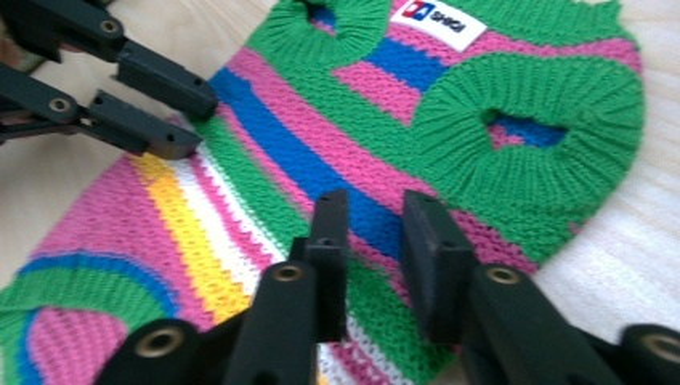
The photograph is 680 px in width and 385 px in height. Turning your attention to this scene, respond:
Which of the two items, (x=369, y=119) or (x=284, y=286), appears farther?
(x=369, y=119)

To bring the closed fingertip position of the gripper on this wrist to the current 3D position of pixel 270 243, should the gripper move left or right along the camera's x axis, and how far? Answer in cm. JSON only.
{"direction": "left", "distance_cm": 3.4}

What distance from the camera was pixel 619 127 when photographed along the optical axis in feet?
0.312

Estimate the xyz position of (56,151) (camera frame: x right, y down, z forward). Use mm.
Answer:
(-171, -25, 210)

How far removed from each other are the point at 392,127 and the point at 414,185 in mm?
25

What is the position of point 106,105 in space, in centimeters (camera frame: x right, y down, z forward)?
(-8.7, -3.3, 12.9)

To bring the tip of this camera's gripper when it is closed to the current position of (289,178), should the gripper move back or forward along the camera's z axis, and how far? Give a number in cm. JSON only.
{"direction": "forward", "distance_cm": 2.1}

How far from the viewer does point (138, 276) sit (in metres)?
0.140

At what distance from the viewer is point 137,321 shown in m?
0.132

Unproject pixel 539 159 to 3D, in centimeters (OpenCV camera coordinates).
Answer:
(5.9, -1.0, 10.2)

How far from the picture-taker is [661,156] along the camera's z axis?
0.333 ft

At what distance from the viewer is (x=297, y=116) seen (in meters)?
0.143

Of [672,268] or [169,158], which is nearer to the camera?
[672,268]

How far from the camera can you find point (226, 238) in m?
0.132

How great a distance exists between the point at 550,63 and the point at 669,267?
2.67 inches

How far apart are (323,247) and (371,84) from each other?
88mm

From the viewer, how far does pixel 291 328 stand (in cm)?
5.3

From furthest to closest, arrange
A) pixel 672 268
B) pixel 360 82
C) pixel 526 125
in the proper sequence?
1. pixel 360 82
2. pixel 526 125
3. pixel 672 268

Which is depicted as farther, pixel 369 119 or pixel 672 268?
pixel 369 119

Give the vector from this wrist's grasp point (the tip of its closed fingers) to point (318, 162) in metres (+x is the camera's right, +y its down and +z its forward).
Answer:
(-0.017, -0.018, 0.019)

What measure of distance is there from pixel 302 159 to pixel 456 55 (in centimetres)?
6.8

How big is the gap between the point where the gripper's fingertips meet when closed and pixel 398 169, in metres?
0.019

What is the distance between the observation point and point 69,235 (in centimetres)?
15.9

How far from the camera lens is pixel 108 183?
0.165 meters

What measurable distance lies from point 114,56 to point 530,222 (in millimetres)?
167

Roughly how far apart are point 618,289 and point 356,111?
0.324 feet

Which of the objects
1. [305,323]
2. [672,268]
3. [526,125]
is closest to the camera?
[305,323]
